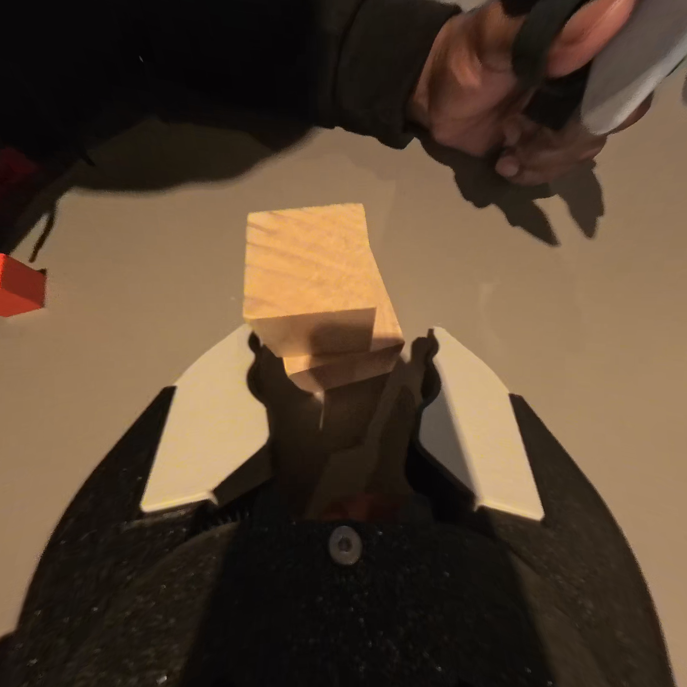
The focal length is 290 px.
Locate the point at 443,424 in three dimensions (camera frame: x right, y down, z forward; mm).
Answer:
(26, 21, 75)

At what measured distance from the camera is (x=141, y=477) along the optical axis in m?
0.062

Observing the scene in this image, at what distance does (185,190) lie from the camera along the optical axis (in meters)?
0.217

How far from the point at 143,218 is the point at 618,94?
0.268 m

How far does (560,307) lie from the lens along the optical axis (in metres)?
0.174

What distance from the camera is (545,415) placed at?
0.504ft

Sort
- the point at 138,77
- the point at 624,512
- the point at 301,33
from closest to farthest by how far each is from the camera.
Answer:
the point at 624,512 → the point at 301,33 → the point at 138,77

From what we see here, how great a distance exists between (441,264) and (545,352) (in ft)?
0.262

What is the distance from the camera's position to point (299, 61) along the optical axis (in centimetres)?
20.8

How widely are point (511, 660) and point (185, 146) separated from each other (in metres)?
0.317

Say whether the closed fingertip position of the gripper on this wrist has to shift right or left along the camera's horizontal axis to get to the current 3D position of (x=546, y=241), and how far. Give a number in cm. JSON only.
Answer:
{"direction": "right", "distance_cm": 13.5}

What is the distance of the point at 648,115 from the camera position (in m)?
0.224

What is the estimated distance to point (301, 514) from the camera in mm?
142

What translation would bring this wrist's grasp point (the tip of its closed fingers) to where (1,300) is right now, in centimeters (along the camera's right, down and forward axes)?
(-20.5, -1.5, 3.0)

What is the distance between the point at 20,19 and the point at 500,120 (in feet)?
1.002

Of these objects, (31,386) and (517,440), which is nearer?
(517,440)

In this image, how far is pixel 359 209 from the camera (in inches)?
3.69

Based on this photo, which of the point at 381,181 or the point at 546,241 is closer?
the point at 546,241

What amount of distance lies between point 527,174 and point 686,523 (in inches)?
8.13

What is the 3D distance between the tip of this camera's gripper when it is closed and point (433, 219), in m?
0.113

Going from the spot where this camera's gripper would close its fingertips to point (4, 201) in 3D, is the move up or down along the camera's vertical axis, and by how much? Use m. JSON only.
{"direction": "up", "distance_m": 0.097}

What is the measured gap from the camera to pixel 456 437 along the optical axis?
7.2 centimetres

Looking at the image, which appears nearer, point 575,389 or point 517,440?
point 517,440

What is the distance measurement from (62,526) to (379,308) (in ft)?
0.366

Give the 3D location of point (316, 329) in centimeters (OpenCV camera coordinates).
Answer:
(-0.8, -0.4, 9.1)

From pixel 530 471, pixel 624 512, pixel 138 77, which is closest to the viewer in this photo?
pixel 530 471

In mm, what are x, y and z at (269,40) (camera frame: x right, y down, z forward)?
(-52, -213, 203)
